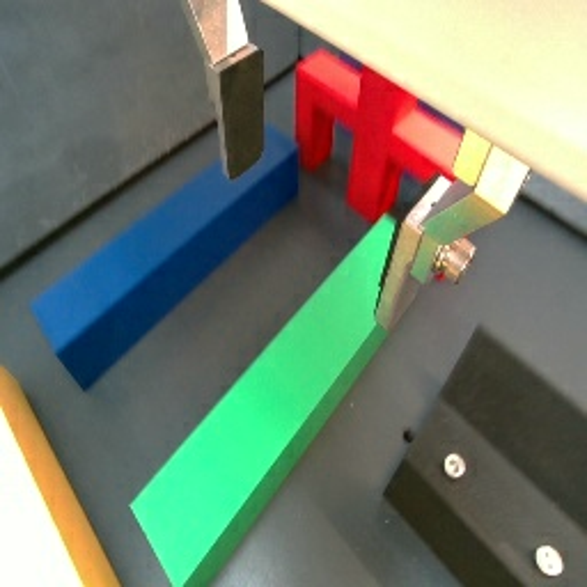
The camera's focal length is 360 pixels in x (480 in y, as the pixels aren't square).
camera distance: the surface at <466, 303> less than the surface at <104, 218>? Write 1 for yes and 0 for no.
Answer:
1
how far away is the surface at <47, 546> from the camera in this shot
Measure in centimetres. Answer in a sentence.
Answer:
In camera coordinates, the surface at <47, 546> has a depth of 14 centimeters.
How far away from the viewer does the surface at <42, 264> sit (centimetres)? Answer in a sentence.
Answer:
The image puts the surface at <42, 264> at a depth of 27 centimeters.
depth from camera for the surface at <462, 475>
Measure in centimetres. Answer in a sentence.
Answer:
The distance from the camera to the surface at <462, 475> is 20 centimeters.
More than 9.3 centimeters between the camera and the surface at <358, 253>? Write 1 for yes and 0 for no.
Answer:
1
